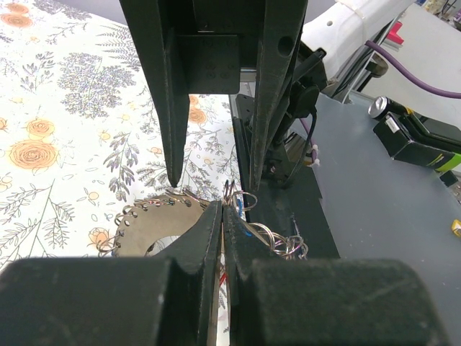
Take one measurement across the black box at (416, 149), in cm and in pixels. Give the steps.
Real size ~ 19.0 cm
Opposite edges: (377, 125), (448, 170)
Size in the image = sqrt((448 - 377)**2 + (170 - 125)**2) = 84 px
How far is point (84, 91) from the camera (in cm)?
37.5
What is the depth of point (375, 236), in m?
0.41
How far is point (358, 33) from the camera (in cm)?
34.2
